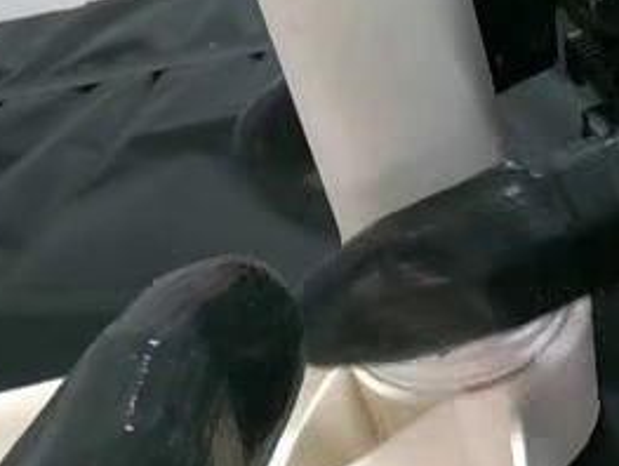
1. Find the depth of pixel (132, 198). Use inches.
About 14.3 inches.
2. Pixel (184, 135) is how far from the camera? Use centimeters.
About 39.1 centimeters.
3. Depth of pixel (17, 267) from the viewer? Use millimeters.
About 346 millimeters.
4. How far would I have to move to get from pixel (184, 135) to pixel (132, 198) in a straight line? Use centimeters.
About 4.2 centimeters.
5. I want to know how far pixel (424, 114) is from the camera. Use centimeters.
About 17.5 centimeters.
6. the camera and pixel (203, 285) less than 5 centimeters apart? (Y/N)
N.
